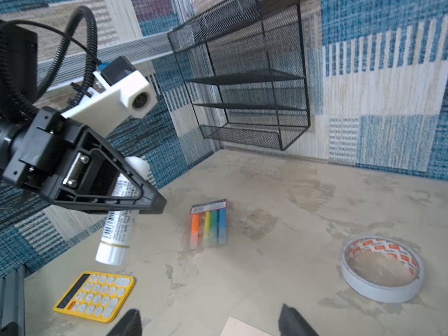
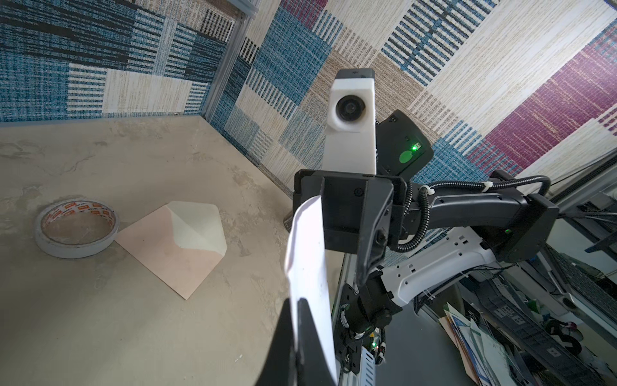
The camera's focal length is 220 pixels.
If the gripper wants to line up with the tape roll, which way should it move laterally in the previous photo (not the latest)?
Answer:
Right
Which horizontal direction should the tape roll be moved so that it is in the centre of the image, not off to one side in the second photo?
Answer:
Right
